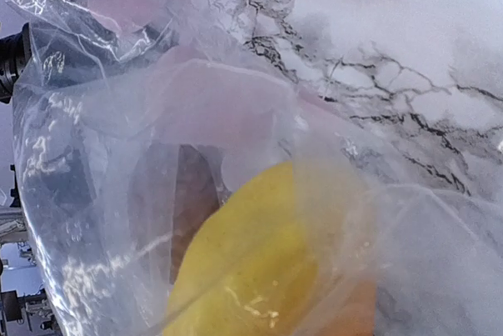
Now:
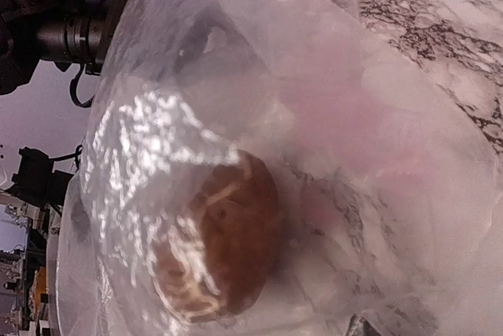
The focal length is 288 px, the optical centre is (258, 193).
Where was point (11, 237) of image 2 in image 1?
[35, 280]
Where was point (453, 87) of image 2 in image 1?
out of view
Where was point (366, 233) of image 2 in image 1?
[284, 58]
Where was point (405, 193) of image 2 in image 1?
[301, 18]
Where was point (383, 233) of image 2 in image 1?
[295, 51]
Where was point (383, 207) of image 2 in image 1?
[290, 35]
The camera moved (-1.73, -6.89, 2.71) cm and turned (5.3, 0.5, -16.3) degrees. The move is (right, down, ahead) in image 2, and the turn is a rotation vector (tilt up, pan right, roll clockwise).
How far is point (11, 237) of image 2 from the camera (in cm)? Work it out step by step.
In image 1: (35, 280)
Lens distortion: too large to triangulate
Depth by eye ≈ 278.9 cm
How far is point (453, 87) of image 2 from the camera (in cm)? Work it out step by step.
In image 1: out of view, so can't triangulate
Depth by eye ≈ 10.1 cm
